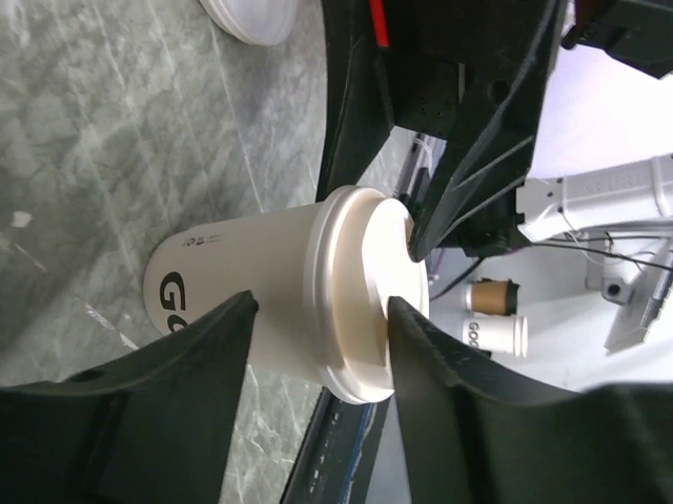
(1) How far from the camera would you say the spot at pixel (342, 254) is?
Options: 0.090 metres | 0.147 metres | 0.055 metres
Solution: 0.147 metres
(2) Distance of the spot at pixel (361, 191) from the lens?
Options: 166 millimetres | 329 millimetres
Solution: 166 millimetres
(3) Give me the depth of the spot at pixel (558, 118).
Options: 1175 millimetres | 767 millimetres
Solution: 767 millimetres
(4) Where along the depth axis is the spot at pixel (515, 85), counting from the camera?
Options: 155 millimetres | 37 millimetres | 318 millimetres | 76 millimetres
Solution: 155 millimetres
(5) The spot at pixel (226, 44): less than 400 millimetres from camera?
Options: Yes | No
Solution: Yes
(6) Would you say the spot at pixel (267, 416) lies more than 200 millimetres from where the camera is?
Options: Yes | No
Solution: Yes
